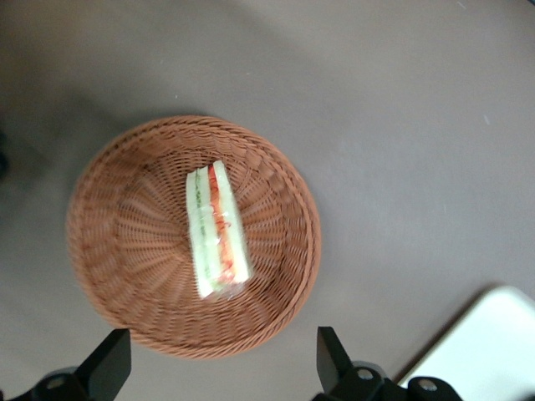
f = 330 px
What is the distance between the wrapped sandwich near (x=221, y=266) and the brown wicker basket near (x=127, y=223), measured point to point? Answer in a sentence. The direct distance between the wrapped sandwich near (x=221, y=266) and the brown wicker basket near (x=127, y=223) works out to 17.5 centimeters.
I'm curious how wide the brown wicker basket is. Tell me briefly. Measured across, the brown wicker basket comes to 28.9 centimeters.
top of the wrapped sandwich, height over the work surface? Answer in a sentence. The top of the wrapped sandwich is 13.5 centimeters above the work surface.
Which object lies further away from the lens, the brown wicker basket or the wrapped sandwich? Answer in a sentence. Comparing how far the brown wicker basket and the wrapped sandwich are from the camera, the farther is the brown wicker basket.
